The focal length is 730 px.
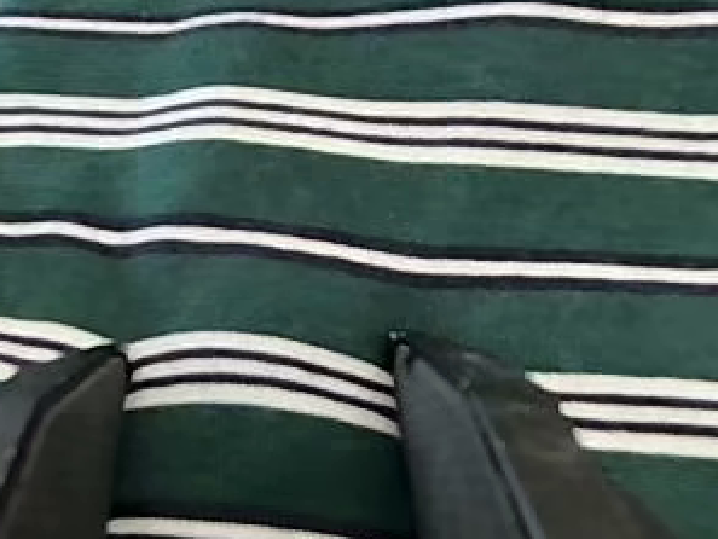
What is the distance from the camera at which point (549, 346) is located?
9.5 centimetres

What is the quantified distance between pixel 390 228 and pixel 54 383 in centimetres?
4.9

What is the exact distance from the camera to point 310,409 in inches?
3.58

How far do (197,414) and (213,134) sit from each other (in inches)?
1.62

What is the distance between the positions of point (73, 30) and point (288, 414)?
7.5 centimetres

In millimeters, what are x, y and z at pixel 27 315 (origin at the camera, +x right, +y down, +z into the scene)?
(-45, 6, 96)

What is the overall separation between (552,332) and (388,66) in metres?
0.05

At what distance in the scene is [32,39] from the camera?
0.385ft

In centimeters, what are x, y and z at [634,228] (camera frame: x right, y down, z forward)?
(3.6, -0.5, 10.1)

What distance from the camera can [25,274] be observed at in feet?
0.32

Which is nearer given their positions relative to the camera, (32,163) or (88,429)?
(88,429)

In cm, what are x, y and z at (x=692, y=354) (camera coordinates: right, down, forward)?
(4.0, 1.0, 9.4)

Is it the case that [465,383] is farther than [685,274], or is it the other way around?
[685,274]

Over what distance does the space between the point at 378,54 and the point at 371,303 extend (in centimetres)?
4.1

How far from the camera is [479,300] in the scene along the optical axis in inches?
3.88

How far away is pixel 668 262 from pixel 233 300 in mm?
56

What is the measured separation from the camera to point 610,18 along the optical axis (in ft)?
0.38

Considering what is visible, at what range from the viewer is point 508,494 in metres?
0.06

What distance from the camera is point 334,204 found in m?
0.10

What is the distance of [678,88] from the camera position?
0.11 metres

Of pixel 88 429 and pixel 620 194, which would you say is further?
pixel 620 194
